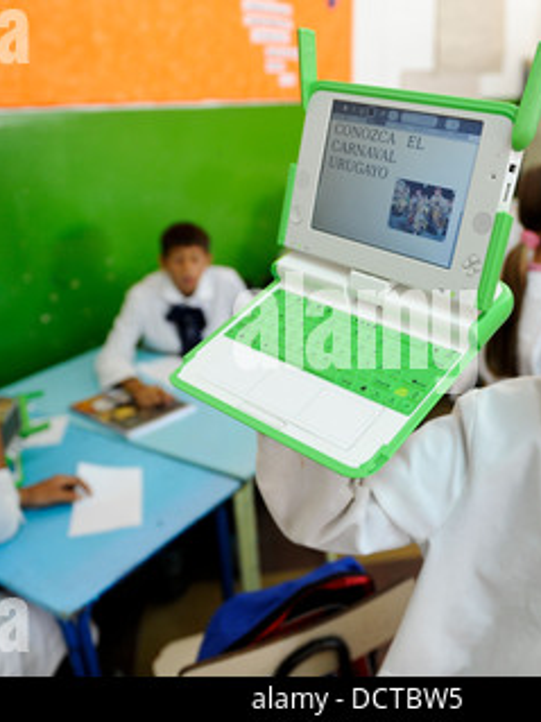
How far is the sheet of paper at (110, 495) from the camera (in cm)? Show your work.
Opposite edges: (71, 507), (143, 507)
Physical span ≈ 17.2 cm
Span in pixels = 143 − 71 = 72 px
Focal length ≈ 650 px
Depth = focal length × physical span ÷ span in pixels = 650 × 17.2 ÷ 72 = 155.3 cm
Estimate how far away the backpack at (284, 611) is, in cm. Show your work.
Opposite edges: (201, 641), (373, 581)
Physical span ≈ 33.9 cm
Span in pixels = √((373 − 201)² + (641 − 581)²) = 182 px
Depth = focal length × physical span ÷ span in pixels = 650 × 33.9 ÷ 182 = 121.1 cm
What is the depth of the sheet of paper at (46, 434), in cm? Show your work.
Opposite edges: (22, 439), (65, 433)
Physical span ≈ 12.3 cm
Span in pixels = √((65 − 22)² + (439 − 433)²) = 43 px
Depth = focal length × physical span ÷ span in pixels = 650 × 12.3 ÷ 43 = 185.9 cm
